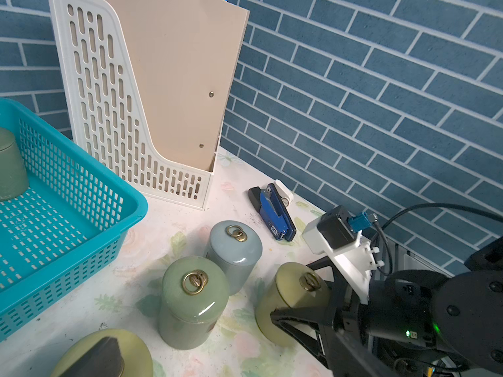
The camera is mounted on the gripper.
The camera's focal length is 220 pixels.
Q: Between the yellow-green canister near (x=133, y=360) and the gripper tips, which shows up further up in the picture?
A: The gripper tips.
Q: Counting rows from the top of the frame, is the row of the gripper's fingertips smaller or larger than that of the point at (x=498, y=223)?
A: Larger.
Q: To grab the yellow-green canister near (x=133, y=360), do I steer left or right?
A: Left.
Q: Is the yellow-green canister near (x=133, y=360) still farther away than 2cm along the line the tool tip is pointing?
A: Yes.
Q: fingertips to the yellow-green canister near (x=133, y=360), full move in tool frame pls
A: Left by 7.6cm, down by 10.1cm, forward by 5.1cm.
